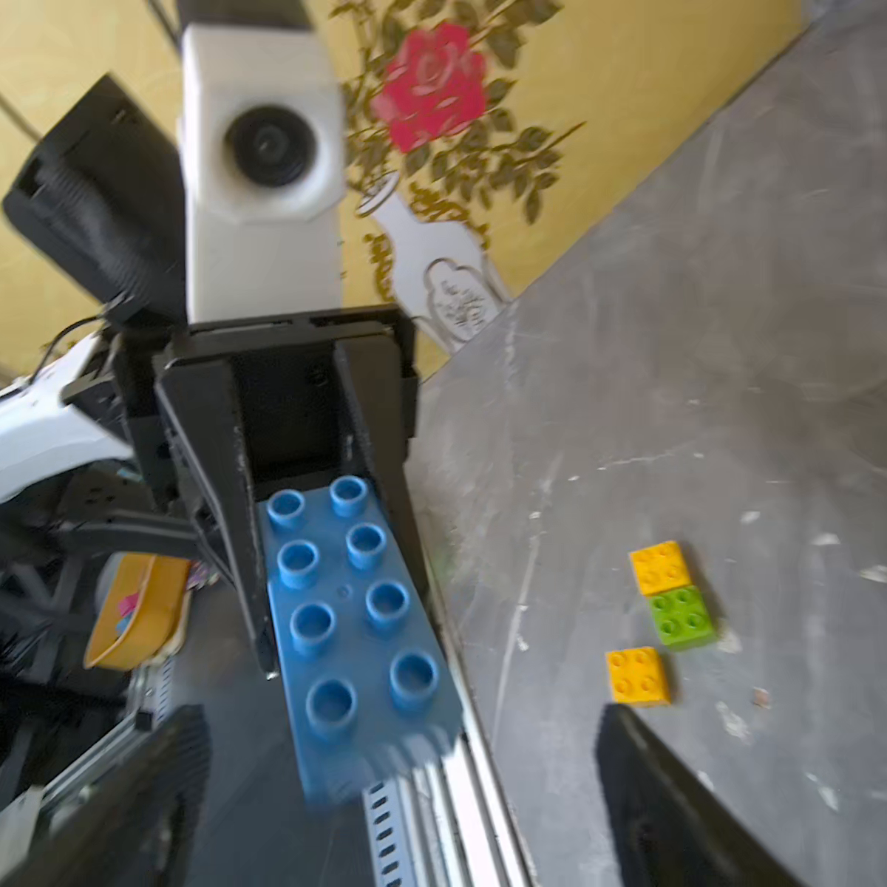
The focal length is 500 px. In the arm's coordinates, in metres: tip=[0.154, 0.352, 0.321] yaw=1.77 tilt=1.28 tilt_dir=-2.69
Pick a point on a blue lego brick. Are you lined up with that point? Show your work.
Blue lego brick: at (372, 700)
Where the gripper would land if it went straight down: (394, 730)
Gap right in the picture ≈ -0.001 m
Gap up in the picture ≈ 0.004 m
Picture right, in the arm's axes = (cos(yaw), sin(yaw)) = (cos(1.77), sin(1.77)) = (-0.198, 0.980)
Picture up, in the arm's axes = (-sin(yaw), cos(yaw)) = (-0.980, -0.198)
Move = gap right * picture right + gap up * picture up = -0.001 * (-0.198, 0.980) + 0.004 * (-0.980, -0.198) = (-0.004, -0.002) m
Goal = tip + move = (0.154, 0.352) + (-0.004, -0.002) = (0.150, 0.350) m
Length of the move = sqrt((-0.004)^2 + (-0.002)^2) = 0.004 m
Lined up (within 0.02 m)? 0.004 < 0.02, so yes
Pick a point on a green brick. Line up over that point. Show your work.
Green brick: at (678, 607)
Where the gripper would land if it went straight down: (394, 730)
Gap right in the picture ≈ 0.014 m
Gap up in the picture ≈ 0.129 m
Picture right, in the arm's axes = (cos(yaw), sin(yaw)) = (cos(1.77), sin(1.77)) = (-0.198, 0.980)
Picture up, in the arm's axes = (-sin(yaw), cos(yaw)) = (-0.980, -0.198)
Move = gap right * picture right + gap up * picture up = 0.014 * (-0.198, 0.980) + 0.129 * (-0.980, -0.198) = (-0.129, -0.012) m
Goal = tip + move = (0.154, 0.352) + (-0.129, -0.012) = (0.025, 0.340) m
Length of the move = sqrt((-0.129)^2 + (-0.012)^2) = 0.130 m
Lined up before moving (within 0.02 m)? 0.130 >= 0.02, so no
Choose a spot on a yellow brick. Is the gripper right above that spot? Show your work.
Yellow brick: at (634, 667)
Where the gripper would land if it went straight down: (394, 730)
Gap right in the picture ≈ -0.025 m, ignoring height (the point only appears right of the landing spot because of the viewpoint)
Gap up in the picture ≈ 0.099 m
Picture right, in the arm's axes = (cos(yaw), sin(yaw)) = (cos(1.77), sin(1.77)) = (-0.198, 0.980)
Picture up, in the arm's axes = (-sin(yaw), cos(yaw)) = (-0.980, -0.198)
Move = gap right * picture right + gap up * picture up = -0.025 * (-0.198, 0.980) + 0.099 * (-0.980, -0.198) = (-0.092, -0.044) m
Goal = tip + move = (0.154, 0.352) + (-0.092, -0.044) = (0.062, 0.308) m
Length of the move = sqrt((-0.092)^2 + (-0.044)^2) = 0.102 m
Lined up (within 0.02 m)? 0.102 >= 0.02, so no
